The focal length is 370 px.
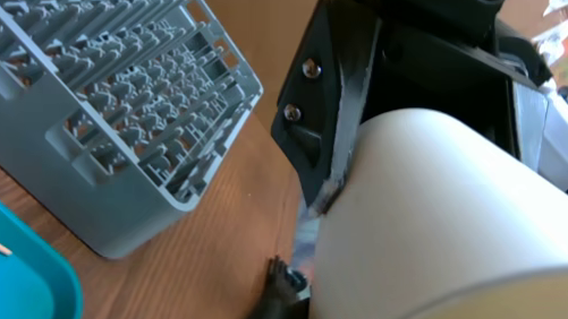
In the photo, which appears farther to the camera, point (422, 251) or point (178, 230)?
point (178, 230)

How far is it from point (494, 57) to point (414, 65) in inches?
1.58

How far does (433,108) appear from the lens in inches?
6.32

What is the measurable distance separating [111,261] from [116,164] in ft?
0.372

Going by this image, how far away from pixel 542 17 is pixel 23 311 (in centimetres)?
103.4

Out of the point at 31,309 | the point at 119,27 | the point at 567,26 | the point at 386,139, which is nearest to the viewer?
the point at 386,139

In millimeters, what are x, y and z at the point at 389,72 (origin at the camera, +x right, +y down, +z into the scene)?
(45, -37, 155)

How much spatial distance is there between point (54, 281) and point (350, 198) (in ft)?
1.061

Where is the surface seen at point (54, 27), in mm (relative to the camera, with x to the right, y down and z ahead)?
(-251, -145, 430)

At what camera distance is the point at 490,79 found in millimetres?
149

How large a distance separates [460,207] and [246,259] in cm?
55.2

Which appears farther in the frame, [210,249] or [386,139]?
[210,249]

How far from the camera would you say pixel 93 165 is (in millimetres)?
339

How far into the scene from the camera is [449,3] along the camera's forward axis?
0.470ft

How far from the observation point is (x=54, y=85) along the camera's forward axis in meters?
0.312

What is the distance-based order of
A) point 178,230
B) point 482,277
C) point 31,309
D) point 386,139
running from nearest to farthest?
point 482,277 < point 386,139 < point 31,309 < point 178,230

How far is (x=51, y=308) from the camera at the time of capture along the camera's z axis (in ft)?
1.024

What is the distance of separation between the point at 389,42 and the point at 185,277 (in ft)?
1.321

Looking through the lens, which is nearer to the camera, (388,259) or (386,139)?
(388,259)

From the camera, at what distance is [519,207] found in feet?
0.210

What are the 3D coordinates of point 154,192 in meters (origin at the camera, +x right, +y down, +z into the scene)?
(-0.116, 0.031, 0.343)

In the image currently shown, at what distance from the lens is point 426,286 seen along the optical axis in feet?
0.176

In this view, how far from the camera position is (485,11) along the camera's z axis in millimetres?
143
